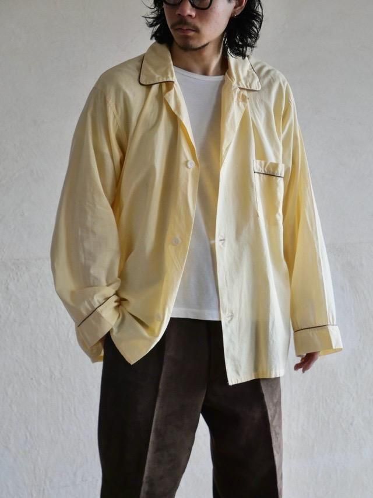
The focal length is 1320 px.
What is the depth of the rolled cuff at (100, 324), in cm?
267.0
